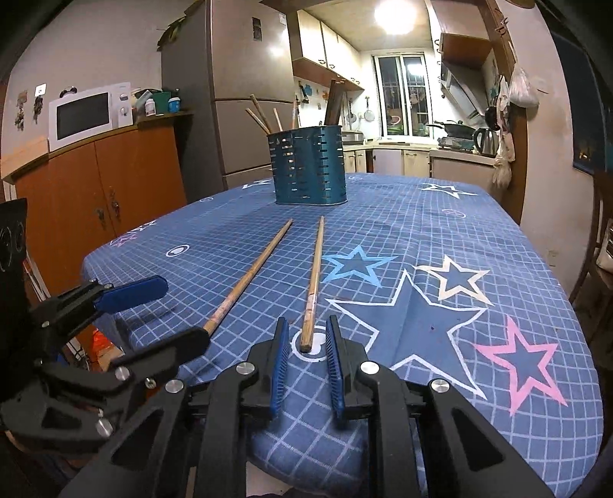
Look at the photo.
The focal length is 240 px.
Need to know the nearer one: the surface at (214, 226) or the surface at (191, 400).
(A) the surface at (214, 226)
(B) the surface at (191, 400)
B
Need depth of the surface at (345, 366) from the camera.
(A) 2.2 cm
(B) 8.0 cm
(C) 4.2 cm
(D) 1.1 cm
B
The surface at (409, 136) closer than 600 cm to the lens?
(A) Yes
(B) No
A
How far off is the surface at (505, 248) from whoever took this picture?
(A) 10.3 cm
(B) 19.9 cm
B
Give me the depth of the surface at (199, 179).
(A) 53.1 cm
(B) 26.3 cm
(C) 215.6 cm
(D) 107.0 cm
D
Camera-to-surface at (507, 244) range?
(A) 20.4 cm
(B) 12.5 cm
A
What distance is there between the surface at (214, 226) and the surface at (191, 400)?
(A) 13.3 cm
(B) 8.3 cm
(C) 34.5 cm
(D) 21.4 cm
C
